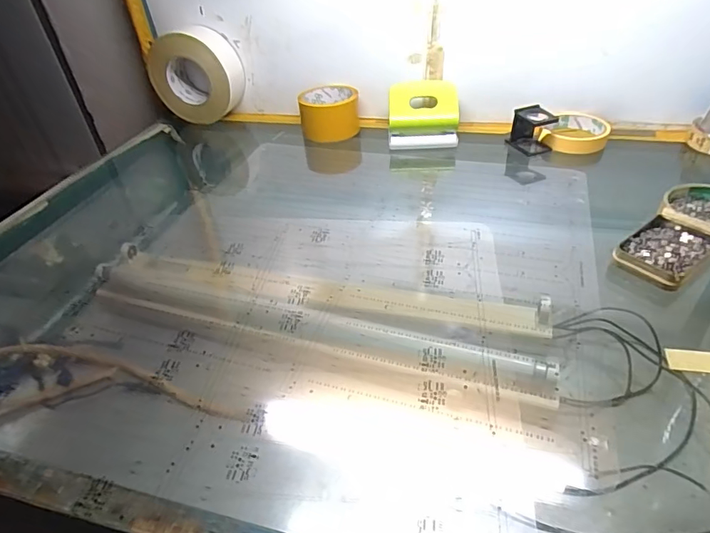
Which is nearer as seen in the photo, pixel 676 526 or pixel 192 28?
pixel 676 526

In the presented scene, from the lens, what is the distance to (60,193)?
0.638 m

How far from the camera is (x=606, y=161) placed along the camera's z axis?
65.6 cm

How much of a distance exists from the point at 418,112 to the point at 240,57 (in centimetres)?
31.8

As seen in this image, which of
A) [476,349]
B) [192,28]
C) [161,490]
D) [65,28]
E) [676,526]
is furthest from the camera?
[65,28]

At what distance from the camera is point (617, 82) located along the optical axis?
637mm

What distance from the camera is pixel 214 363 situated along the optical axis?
368 millimetres

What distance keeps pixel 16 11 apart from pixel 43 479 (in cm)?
108.0

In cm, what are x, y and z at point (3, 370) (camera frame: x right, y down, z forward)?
(-45.3, 13.4, 58.1)

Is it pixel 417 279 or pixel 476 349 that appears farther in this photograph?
pixel 417 279

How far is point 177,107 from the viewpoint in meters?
0.767

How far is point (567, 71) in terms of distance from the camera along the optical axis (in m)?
0.643

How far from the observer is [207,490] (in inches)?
11.33

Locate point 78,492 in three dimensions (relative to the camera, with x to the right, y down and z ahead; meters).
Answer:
(-0.182, 0.148, 0.296)

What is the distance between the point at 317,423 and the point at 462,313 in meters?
0.158

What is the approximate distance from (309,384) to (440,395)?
0.099 meters

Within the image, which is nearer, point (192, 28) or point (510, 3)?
point (510, 3)

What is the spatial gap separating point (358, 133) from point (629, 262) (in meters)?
0.446

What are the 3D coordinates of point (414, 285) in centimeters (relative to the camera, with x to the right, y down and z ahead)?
(5.6, 1.8, 42.6)

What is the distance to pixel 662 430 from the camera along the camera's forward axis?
18.97 inches

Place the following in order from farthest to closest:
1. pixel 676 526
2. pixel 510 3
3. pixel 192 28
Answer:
pixel 192 28 > pixel 510 3 > pixel 676 526

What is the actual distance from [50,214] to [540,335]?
65.3 centimetres

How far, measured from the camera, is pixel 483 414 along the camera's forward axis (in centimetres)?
31.4
